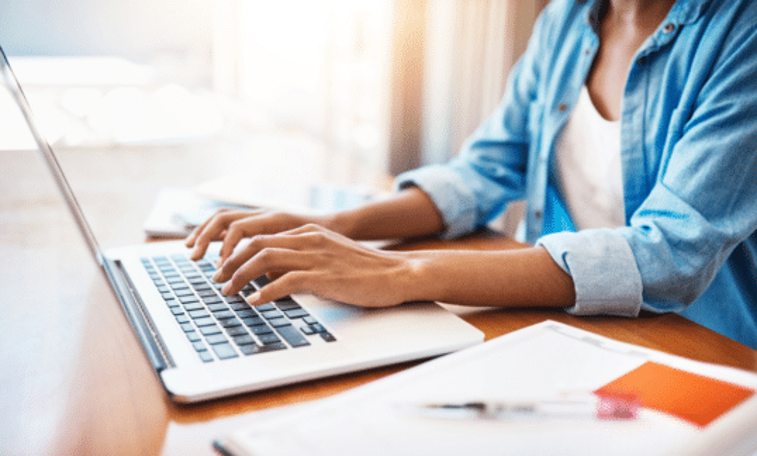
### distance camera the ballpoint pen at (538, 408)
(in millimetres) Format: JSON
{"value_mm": 604}

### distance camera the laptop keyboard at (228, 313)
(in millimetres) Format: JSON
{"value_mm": 767}

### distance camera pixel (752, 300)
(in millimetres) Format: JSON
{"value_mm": 1046}

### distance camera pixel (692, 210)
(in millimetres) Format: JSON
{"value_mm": 844}

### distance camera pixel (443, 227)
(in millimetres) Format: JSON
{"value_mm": 1108}

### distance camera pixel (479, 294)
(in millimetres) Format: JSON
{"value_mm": 824}

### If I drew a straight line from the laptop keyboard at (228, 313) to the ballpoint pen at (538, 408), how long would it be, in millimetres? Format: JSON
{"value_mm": 298}

